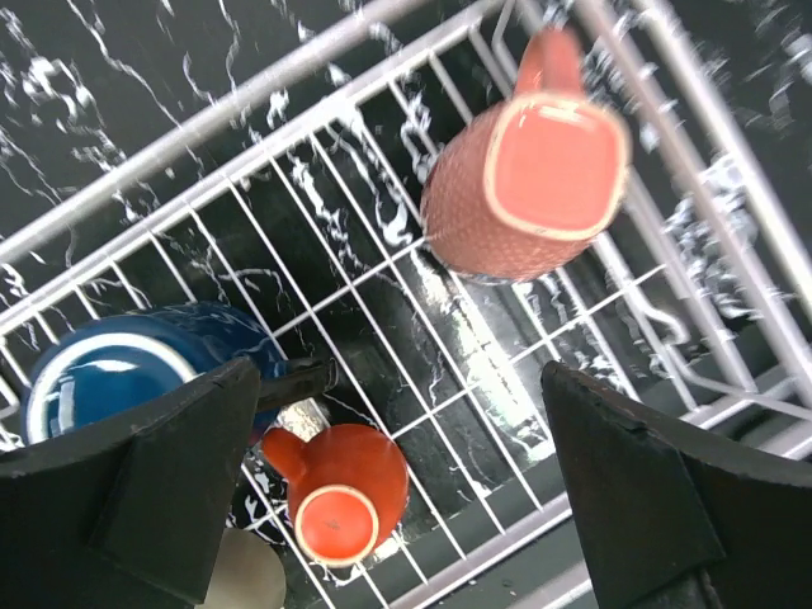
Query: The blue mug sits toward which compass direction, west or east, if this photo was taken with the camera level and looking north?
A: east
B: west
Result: B: west
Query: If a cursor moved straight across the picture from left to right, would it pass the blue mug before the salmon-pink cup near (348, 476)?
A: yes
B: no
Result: A: yes
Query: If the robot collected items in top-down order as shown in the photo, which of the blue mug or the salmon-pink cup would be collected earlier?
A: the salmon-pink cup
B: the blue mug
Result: B: the blue mug
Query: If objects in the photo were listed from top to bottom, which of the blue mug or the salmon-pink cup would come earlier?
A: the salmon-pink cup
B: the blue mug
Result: B: the blue mug
